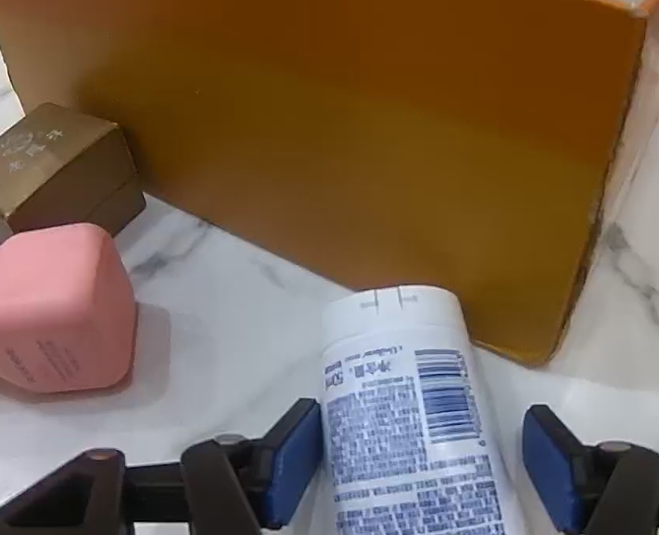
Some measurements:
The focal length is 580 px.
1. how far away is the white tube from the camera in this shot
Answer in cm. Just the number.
12.4
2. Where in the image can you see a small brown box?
column 43, row 174
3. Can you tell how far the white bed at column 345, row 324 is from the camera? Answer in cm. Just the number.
Not in this picture
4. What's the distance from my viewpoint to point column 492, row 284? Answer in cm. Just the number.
15.6
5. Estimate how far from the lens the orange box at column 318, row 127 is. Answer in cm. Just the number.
15.6
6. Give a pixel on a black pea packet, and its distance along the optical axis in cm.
Not found
